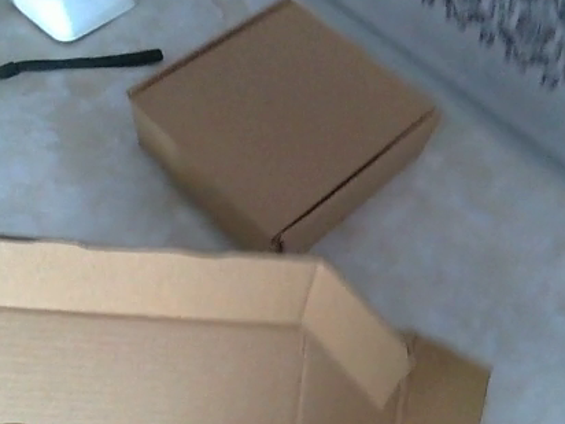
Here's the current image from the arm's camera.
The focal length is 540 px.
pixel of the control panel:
Control panel not visible
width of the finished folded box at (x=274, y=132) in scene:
6.4 in
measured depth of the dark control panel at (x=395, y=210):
No dark control panel in this image
